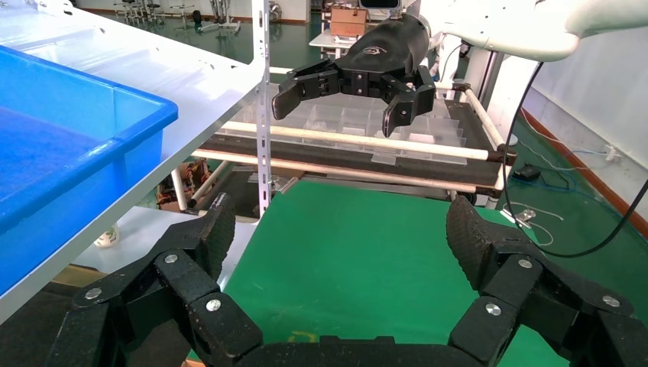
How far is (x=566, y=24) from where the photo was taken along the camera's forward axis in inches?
19.21

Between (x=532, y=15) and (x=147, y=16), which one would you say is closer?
(x=532, y=15)

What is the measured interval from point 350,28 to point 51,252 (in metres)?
3.525

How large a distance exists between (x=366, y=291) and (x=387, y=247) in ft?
0.409

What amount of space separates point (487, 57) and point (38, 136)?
6.261 ft

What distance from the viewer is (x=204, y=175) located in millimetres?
1944

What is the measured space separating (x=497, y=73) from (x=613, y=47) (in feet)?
5.238

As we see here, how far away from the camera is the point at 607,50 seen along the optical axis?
2554 mm

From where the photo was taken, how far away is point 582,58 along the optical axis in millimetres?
2783

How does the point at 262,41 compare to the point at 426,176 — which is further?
the point at 426,176

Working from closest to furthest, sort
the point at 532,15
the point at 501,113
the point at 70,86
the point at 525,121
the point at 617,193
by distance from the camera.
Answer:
the point at 70,86 → the point at 532,15 → the point at 501,113 → the point at 617,193 → the point at 525,121

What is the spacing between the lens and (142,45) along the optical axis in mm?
587

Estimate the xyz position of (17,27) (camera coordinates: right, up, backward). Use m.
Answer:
(-0.515, 0.269, -0.555)

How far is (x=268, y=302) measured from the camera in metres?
0.551

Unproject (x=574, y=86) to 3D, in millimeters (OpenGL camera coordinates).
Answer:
(2164, 881, -2856)

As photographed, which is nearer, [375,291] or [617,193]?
[375,291]

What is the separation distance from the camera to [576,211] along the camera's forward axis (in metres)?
2.315

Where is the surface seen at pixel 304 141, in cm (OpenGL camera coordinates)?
(-6.6, 15.3, -109.4)

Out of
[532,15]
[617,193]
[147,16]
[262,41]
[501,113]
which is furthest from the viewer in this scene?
[147,16]

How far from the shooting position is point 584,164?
8.750ft

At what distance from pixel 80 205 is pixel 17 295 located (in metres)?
0.070

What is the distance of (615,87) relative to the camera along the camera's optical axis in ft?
8.051

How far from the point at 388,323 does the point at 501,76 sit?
157.5cm
